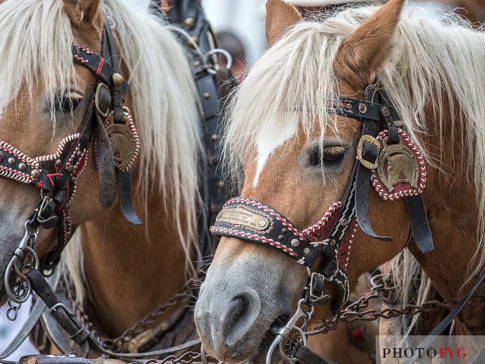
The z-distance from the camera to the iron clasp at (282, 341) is 59.3 in.
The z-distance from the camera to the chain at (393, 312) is 68.4 in.
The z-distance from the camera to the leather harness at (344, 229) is 60.5 in.
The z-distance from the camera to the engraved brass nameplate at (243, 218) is 59.3 in.
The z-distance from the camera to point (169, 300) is 78.8 in.
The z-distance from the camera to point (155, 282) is 80.4 in.
